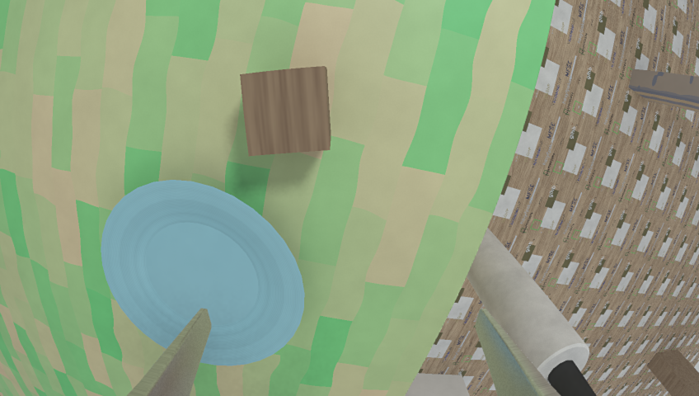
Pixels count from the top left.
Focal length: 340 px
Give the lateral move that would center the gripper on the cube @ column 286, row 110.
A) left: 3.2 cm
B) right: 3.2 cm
A) left: 3.2 cm

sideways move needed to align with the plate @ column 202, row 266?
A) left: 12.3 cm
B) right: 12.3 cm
A) left: 12.3 cm

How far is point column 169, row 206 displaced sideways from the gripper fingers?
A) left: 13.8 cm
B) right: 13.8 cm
A) left: 13.8 cm

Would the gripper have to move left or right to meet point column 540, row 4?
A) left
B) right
B) right

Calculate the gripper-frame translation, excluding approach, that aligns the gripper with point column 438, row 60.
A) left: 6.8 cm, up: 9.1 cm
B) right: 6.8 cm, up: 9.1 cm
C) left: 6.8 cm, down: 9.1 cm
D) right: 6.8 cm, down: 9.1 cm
B) right: 6.8 cm, up: 9.1 cm

